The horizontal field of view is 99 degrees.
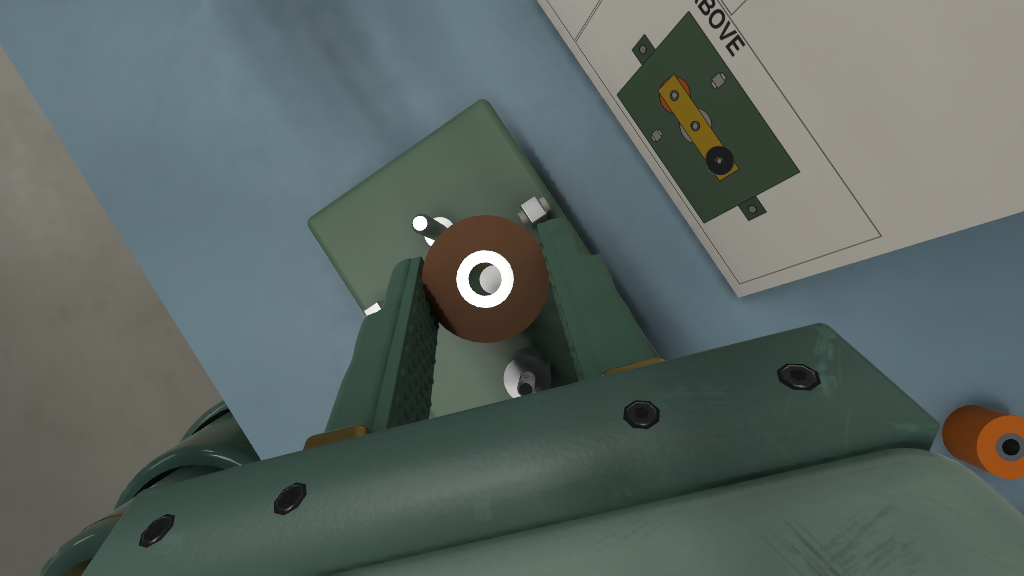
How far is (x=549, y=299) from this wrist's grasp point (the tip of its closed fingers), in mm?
101

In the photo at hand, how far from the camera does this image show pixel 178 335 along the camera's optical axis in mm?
1185

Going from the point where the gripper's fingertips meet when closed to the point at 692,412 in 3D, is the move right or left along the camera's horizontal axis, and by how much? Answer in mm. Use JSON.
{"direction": "right", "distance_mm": 32}

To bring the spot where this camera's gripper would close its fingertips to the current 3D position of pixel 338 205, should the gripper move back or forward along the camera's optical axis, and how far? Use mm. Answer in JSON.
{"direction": "forward", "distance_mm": 103}

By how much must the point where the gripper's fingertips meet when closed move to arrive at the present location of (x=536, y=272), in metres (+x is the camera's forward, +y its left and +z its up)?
(-0.016, -0.016, -0.004)

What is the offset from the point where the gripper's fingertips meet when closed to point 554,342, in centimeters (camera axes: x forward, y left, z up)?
(9.5, -3.3, -3.9)

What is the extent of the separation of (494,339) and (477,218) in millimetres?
38

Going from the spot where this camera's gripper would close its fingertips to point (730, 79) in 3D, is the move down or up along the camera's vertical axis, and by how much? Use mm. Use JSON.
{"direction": "up", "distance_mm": 105}

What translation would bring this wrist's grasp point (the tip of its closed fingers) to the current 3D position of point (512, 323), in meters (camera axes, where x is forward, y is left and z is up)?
(-0.016, -0.009, -0.019)

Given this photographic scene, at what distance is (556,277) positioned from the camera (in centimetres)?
11.5

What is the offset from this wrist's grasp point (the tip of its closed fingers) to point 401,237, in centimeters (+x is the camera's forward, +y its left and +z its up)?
(10.1, 5.5, 2.1)

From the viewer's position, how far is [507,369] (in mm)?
221

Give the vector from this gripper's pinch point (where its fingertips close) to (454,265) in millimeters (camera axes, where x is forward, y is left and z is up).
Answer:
(-15, 9, -1)

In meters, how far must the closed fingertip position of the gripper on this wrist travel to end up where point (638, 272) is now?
0.189

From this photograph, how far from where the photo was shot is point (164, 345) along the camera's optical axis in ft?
3.899

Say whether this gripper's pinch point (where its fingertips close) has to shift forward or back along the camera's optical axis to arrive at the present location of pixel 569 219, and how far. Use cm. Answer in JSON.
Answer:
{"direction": "forward", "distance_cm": 16.4}

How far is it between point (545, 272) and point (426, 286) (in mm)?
38

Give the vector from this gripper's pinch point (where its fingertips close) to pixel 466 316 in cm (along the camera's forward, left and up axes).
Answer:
(-1.5, 0.5, -1.7)

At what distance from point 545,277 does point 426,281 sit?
0.123 ft

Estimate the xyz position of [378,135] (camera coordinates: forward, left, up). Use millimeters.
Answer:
(325, 99, 113)
